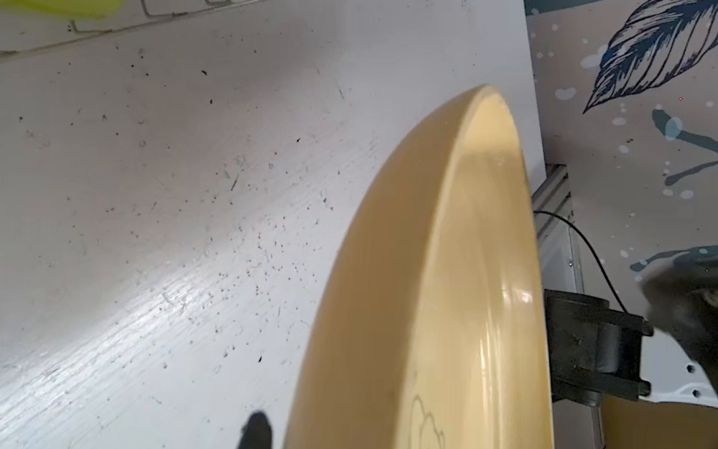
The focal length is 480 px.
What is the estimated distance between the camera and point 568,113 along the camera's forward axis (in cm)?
74.1

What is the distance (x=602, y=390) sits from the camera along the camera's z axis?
0.46m

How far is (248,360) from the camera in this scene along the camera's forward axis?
0.33m

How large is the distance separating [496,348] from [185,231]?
180 mm

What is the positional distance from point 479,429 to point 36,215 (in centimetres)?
21.3

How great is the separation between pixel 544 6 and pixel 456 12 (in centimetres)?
25.6

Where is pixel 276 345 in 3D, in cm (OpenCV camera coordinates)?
(-6.0, 7.7, 34.6)

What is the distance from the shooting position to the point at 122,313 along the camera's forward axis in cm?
25.9

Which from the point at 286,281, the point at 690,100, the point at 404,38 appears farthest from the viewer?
the point at 690,100

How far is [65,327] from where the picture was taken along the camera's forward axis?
237 mm

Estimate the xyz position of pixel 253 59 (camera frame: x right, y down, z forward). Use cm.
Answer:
(-7.1, -10.3, 30.5)

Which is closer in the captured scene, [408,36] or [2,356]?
[2,356]

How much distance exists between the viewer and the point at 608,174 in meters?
0.75

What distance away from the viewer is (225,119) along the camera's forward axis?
29.4cm

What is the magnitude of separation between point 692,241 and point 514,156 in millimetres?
672

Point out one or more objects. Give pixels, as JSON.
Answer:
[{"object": "tan plate", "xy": [434, 294]}]

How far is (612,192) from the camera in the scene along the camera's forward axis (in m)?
0.76

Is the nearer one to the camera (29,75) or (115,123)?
(29,75)
